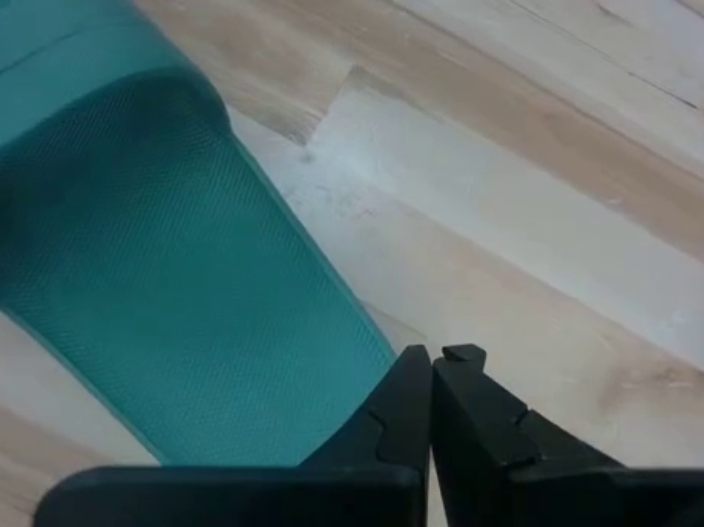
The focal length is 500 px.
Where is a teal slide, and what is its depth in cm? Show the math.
Pixel: (91, 216)
Opposite edges: (34, 336), (208, 84)
Size in pixels = sqrt((208 - 34)^2 + (336 - 84)^2) = 306 px
Physical size ≈ 9.8 cm
Depth = focal length * physical size / size in pixels = 500 * 9.8 / 306 = 16.0 cm
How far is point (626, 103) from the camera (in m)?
0.227
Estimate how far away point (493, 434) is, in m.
0.067
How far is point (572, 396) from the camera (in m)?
0.204
